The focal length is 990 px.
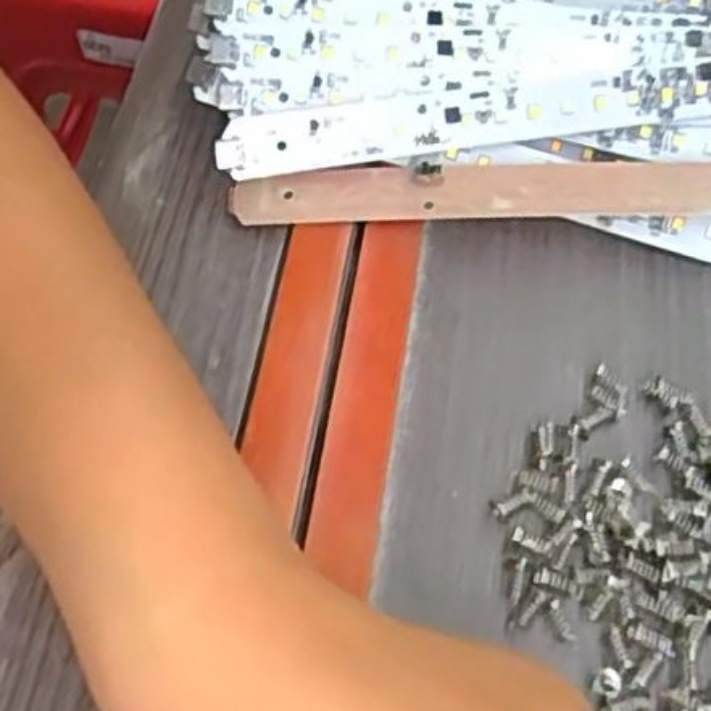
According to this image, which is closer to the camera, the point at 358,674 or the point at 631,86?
the point at 358,674

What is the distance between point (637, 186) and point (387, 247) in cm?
7.5

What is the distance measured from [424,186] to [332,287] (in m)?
0.041

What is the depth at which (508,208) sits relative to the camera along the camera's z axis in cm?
29.0

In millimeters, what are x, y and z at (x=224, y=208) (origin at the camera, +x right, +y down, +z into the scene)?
(-41, -46, 304)

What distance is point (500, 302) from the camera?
294 mm

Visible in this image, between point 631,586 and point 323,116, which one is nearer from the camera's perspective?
point 631,586

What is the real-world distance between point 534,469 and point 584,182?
0.274 feet

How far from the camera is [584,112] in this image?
29.1cm

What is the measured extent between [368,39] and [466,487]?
133 mm

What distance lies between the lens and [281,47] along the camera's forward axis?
0.946ft

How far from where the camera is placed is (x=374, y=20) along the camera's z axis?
0.959 ft

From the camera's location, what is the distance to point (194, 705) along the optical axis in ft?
0.584

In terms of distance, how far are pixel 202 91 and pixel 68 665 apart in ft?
0.531

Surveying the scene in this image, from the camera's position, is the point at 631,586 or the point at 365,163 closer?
the point at 631,586

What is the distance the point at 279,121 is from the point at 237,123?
0.012 m

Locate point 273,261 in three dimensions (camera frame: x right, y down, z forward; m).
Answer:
(-0.025, -0.029, 0.298)

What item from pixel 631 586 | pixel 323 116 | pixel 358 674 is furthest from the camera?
pixel 323 116

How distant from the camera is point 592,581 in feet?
0.843

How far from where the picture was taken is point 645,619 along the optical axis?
0.254 meters

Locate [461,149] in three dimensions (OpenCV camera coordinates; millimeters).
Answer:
(32, -63, 293)

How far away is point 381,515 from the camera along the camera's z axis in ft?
0.878

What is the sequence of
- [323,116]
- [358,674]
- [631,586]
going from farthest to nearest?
1. [323,116]
2. [631,586]
3. [358,674]
